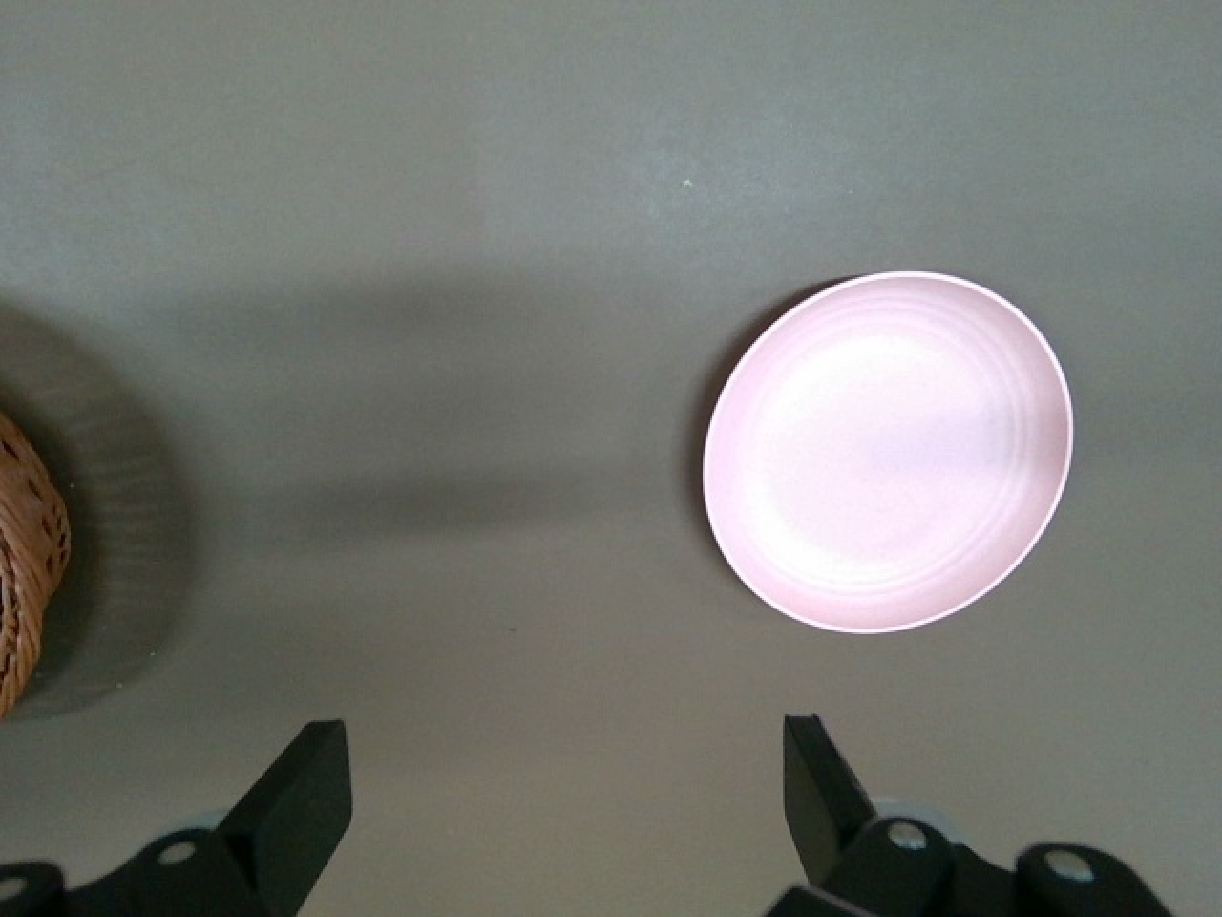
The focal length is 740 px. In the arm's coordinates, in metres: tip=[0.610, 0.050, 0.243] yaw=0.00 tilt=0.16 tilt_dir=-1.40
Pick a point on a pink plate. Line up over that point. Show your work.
Pink plate: pixel (888, 447)
Going straight down, the gripper lands at: (578, 448)
Offset right in the picture ~ 0.170 m
Offset up in the picture ~ -0.002 m
Picture right, in the arm's axes = (cos(yaw), sin(yaw)) = (cos(0.00), sin(0.00)) = (1.000, 0.000)
Picture up, in the arm's axes = (-sin(yaw), cos(yaw)) = (0.000, 1.000)
Move = offset right * picture right + offset up * picture up = 0.170 * (1.000, 0.000) + (-0.002) * (0.000, 1.000) = (0.170, -0.002) m
New position = tip + move = (0.610, 0.050) + (0.170, -0.002) = (0.780, 0.048) m
Distance to move = sqrt(0.170**2 + (-0.002)**2) = 0.170 m
Lined up before moving (within 0.02 m)? 0.170 >= 0.02, so no
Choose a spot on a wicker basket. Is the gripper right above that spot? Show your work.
Wicker basket: pixel (35, 543)
Going straight down, the gripper lands at: (578, 448)
Offset right in the picture ~ -0.258 m
Offset up in the picture ~ -0.027 m
Picture right, in the arm's axes = (cos(yaw), sin(yaw)) = (cos(0.00), sin(0.00)) = (1.000, 0.000)
Picture up, in the arm's axes = (-sin(yaw), cos(yaw)) = (0.000, 1.000)
Move = offset right * picture right + offset up * picture up = -0.258 * (1.000, 0.000) + (-0.027) * (0.000, 1.000) = (-0.258, -0.027) m
New position = tip + move = (0.610, 0.050) + (-0.258, -0.027) = (0.352, 0.023) m
Distance to move = sqrt((-0.258)**2 + (-0.027)**2) = 0.259 m
Lined up (within 0.02 m)? 0.259 >= 0.02, so no
